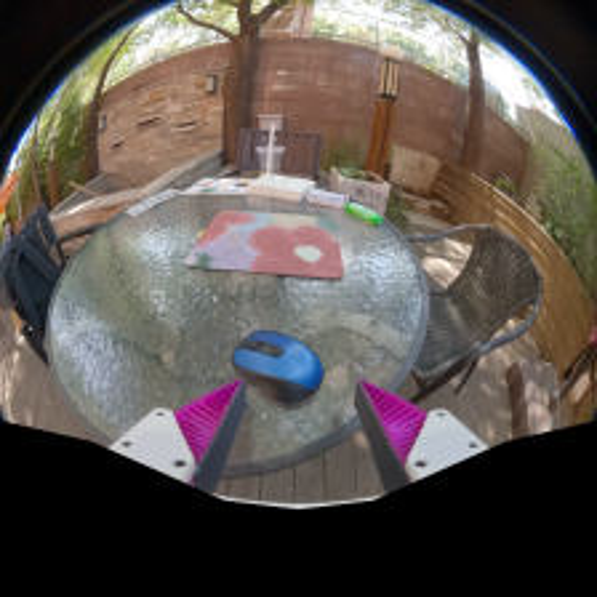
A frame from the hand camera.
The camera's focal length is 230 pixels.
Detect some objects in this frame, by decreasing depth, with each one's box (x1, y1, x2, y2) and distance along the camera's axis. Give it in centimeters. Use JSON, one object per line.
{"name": "planter box", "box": [389, 144, 442, 197], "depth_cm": 284.7}
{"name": "planter box", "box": [330, 168, 392, 216], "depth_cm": 165.0}
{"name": "wicker chair", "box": [408, 224, 541, 402], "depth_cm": 85.7}
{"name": "white box", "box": [248, 176, 314, 203], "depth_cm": 54.7}
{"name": "green bottle", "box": [344, 200, 384, 227], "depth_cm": 51.2}
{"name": "floral mouse pad", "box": [187, 211, 344, 277], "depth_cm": 39.7}
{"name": "blue computer mouse", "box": [232, 330, 325, 405], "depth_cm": 20.8}

